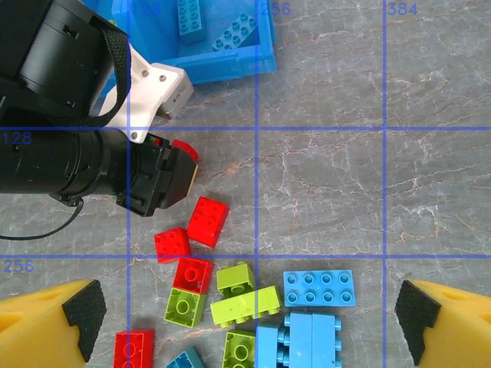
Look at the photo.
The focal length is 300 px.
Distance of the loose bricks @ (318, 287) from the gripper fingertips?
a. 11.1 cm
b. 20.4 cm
b.
